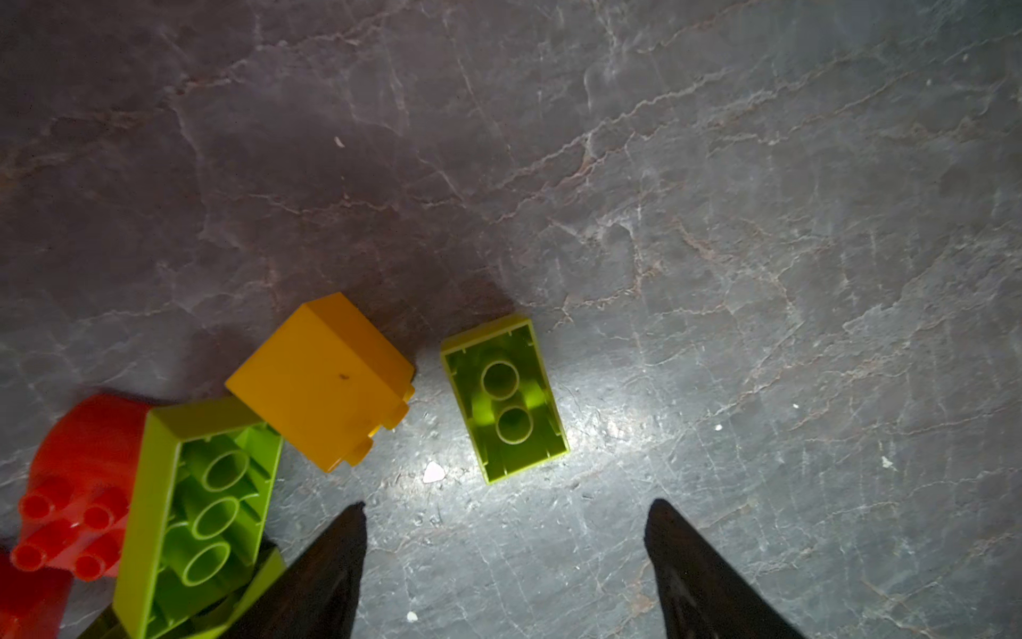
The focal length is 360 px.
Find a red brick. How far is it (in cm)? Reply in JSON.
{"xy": [82, 470], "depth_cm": 11.4}
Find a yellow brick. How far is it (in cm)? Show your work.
Position in the image: (320, 382)
Edge pixels: (276, 331), (376, 431)
Size in the image = sqrt((376 - 276)^2 + (431 - 331)^2) = 141 px
Physical size ≈ 3.9 cm
Depth = focal length * physical size / size in the image = 360 * 3.9 / 141 = 10.0 cm
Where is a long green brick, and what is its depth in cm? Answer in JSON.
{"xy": [204, 508], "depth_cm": 11.2}
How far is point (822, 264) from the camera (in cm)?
15.5
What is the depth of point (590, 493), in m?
0.16
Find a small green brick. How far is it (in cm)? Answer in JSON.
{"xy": [503, 398], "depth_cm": 12.3}
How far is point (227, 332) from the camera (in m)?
0.13
